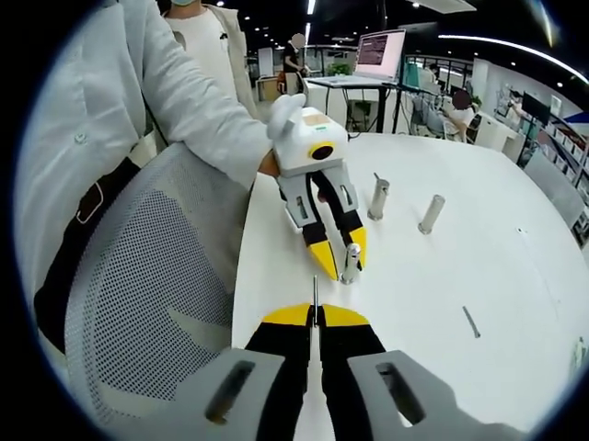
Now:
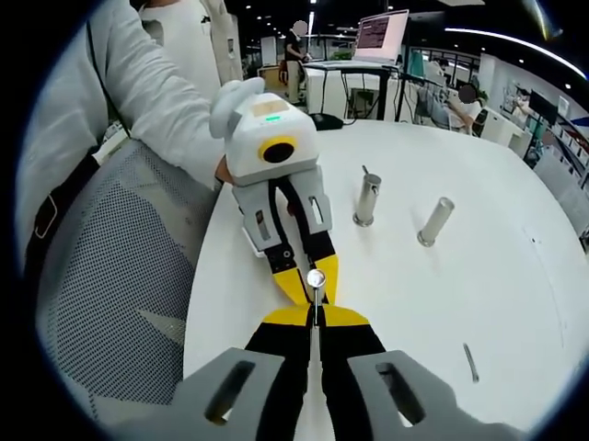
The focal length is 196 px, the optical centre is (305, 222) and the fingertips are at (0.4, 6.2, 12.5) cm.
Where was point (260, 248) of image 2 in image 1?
[300, 225]
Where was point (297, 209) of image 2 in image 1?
[330, 195]
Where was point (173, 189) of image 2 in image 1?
[202, 194]
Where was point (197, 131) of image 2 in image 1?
[241, 133]
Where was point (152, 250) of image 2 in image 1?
[182, 250]
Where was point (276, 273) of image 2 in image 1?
[313, 244]
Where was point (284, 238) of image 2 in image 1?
[319, 218]
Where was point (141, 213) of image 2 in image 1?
[174, 214]
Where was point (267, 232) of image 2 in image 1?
[305, 213]
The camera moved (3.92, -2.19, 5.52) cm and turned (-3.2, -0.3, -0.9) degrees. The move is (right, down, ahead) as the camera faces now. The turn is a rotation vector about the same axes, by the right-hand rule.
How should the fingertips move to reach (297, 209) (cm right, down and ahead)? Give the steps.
In image 1: (330, 195)
Lens distortion: small
Without the rotation = (330, 195) rotated by (3.2, 0.3, 0.9) degrees = (332, 184)
Shift in x = 332 - 297 = 35 px
Pixels from centre = 332 - 305 = 27 px
Depth = (focal length * move right - pixels from centre * move ahead) / shift = (196 * 3.92 - 27 * 5.52) / 35 = (768.32 - 149.04) / 35 = 619.28 / 35 = 17.7 cm
Right of the camera = (x - centre x) * depth / focal length = (297 - 305) * 17.7 / 196 = -0.7 cm
Down from the camera = (y - centre y) * depth / focal length = (209 - 222) * 17.7 / 196 = -1.2 cm
Offset = (right, down, depth) - fingertips = (-0.7, -1.2, 17.7) - (0.4, 6.2, 12.5) = (-1.1, -7.4, 5.2) cm
Would the fingertips close on that exact spot? no
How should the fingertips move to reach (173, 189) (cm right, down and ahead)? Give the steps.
In image 1: (202, 194)
Lens distortion: too large to triangulate
Depth ~ 23.0 cm
Right of the camera ~ -18.9 cm
Down from the camera ~ -4.6 cm
Offset = (right, down, depth) - fingertips = (-18.9, -4.6, 23.0) - (0.4, 6.2, 12.5) = (-19.3, -10.8, 10.5) cm
Would the fingertips close on that exact spot? no
